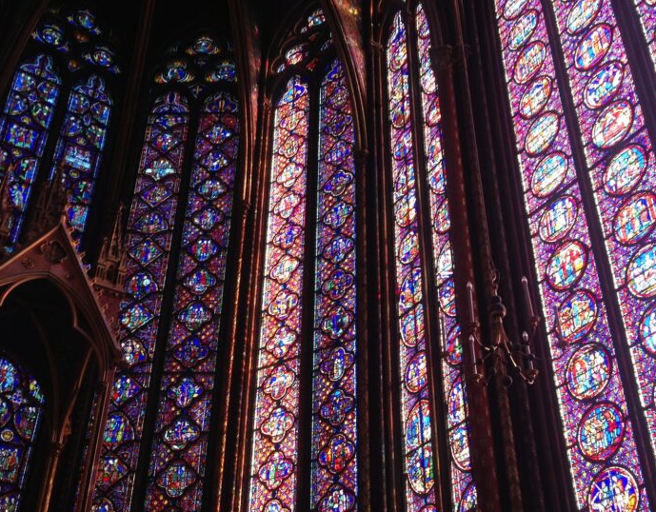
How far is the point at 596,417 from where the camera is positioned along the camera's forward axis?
326 inches

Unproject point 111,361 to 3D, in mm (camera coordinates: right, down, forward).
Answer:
(-2464, 1199, 10839)

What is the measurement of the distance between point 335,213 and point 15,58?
212 inches

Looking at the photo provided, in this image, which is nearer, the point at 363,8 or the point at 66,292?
the point at 66,292

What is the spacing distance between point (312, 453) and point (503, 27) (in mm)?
5726

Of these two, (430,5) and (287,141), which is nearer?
(430,5)

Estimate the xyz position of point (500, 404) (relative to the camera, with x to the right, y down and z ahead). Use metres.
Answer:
(1.58, 1.37, 8.81)

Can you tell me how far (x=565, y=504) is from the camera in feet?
26.9

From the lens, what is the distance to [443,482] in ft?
31.8

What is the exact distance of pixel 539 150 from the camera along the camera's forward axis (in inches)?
402

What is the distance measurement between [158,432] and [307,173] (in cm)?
446

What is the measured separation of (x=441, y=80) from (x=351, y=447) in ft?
14.7

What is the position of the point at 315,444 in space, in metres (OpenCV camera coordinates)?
(-0.15, 2.34, 11.80)

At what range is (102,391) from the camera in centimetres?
1064

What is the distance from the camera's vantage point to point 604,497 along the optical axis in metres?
7.97

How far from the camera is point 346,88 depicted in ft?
48.5

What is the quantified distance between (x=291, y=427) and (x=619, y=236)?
5177 mm

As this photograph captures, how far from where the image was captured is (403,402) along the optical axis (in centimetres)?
1098

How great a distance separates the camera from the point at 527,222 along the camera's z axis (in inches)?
392

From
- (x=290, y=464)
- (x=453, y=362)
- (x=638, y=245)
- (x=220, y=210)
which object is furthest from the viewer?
(x=220, y=210)

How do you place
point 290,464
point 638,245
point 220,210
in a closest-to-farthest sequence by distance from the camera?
point 638,245 < point 290,464 < point 220,210

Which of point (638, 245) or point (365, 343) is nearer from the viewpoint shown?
point (638, 245)

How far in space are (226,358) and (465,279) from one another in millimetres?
4458
